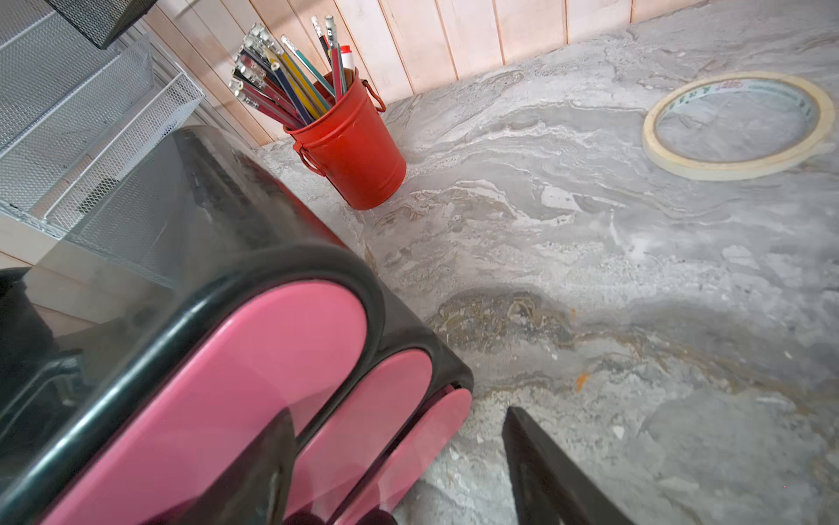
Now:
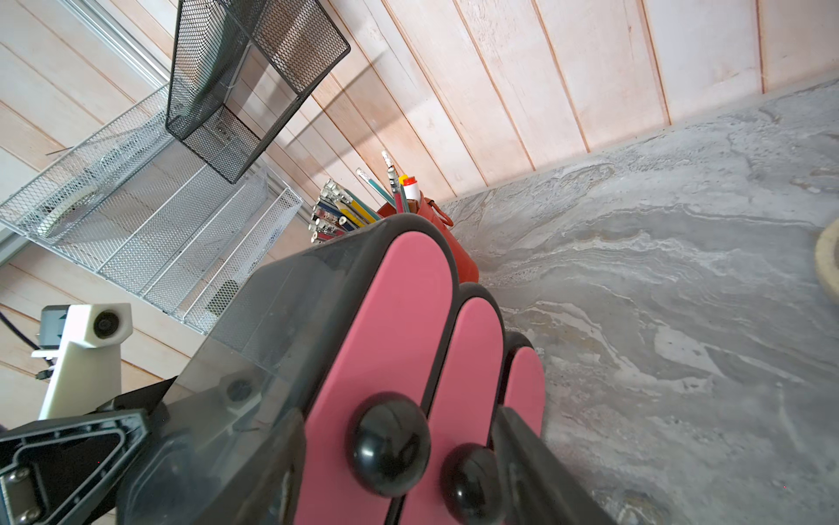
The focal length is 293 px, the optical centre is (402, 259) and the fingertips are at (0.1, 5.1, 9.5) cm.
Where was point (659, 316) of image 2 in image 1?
[546, 179]
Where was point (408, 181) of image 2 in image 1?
[343, 49]
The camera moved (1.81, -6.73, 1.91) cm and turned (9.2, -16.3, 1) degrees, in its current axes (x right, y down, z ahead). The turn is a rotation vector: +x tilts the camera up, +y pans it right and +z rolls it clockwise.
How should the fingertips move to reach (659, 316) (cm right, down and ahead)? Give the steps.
Match in image 1: (546, 179)
Lens distortion: small, but non-square pixels can throw off triangulation
Depth ≈ 20.5 cm
Right of the camera ≈ 18.0 cm
Down from the camera ≈ 3.7 cm
From the fingertips = (right, down, depth) − fingertips = (18.0, 3.7, 20.5) − (0.1, 5.1, 9.5) = (17.9, -1.4, 11.0) cm
Between the fingers? no
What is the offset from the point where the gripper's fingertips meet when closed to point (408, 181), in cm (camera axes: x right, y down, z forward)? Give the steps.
Match in image 1: (343, 49)
Lens distortion: small, but non-square pixels can throw off triangulation
Depth ≈ 29.6 cm
Right of the camera ≈ 0.6 cm
Down from the camera ≈ -7.3 cm
From the fingertips = (right, down, depth) − fingertips = (0.6, -7.3, 29.6) − (0.1, 5.1, 9.5) = (0.5, -12.4, 20.1) cm
Between the fingers? no
